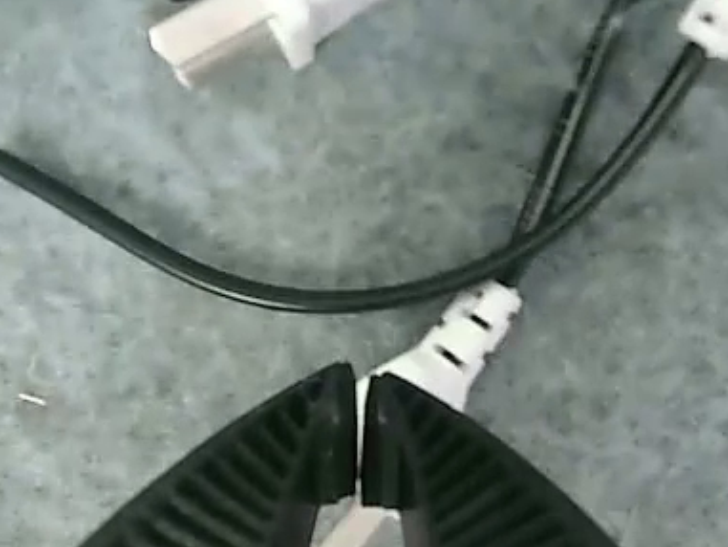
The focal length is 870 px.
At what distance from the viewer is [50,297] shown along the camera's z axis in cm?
14.5

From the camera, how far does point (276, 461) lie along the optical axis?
105 millimetres

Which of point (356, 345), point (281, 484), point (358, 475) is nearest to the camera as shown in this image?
point (281, 484)

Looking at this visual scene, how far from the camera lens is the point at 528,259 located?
138mm

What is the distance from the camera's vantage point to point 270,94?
5.36 inches

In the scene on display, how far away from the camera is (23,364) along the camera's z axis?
0.15 metres

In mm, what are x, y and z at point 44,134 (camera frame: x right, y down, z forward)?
(-50, -22, 139)

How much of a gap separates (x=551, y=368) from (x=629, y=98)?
46mm

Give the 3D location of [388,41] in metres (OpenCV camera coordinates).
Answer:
(0.004, -0.036, 0.133)

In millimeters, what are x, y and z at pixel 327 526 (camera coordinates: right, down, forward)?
(-6, 44, 151)

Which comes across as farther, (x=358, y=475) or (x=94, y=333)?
(x=94, y=333)

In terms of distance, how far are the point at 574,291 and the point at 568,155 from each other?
2.3 cm

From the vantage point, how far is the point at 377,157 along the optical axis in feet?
0.45

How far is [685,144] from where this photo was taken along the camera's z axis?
135 millimetres

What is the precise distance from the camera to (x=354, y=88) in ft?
0.44

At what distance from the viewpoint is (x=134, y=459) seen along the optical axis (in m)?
0.15

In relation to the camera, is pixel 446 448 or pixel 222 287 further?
pixel 222 287

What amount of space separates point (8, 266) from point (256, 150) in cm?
4.5

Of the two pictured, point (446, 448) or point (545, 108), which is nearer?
point (446, 448)

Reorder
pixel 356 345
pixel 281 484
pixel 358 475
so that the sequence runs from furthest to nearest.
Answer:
1. pixel 356 345
2. pixel 358 475
3. pixel 281 484

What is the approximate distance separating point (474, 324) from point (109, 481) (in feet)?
0.22

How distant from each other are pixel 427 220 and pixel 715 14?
52 mm
